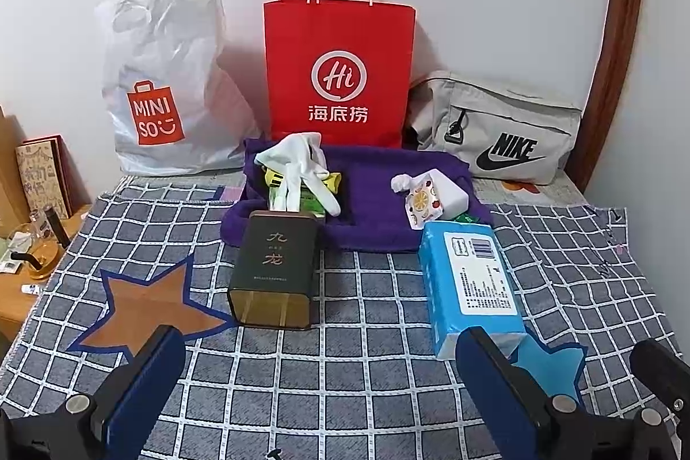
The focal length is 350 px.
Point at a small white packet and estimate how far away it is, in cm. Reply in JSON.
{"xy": [433, 198], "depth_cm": 45.7}
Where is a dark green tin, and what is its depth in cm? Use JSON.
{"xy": [275, 270], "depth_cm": 33.7}
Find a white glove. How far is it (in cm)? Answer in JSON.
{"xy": [301, 169], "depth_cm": 47.1}
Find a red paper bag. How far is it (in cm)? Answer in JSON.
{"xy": [338, 68], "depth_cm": 50.4}
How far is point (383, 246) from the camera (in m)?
0.436
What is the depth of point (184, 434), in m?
0.262
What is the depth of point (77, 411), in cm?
6.1
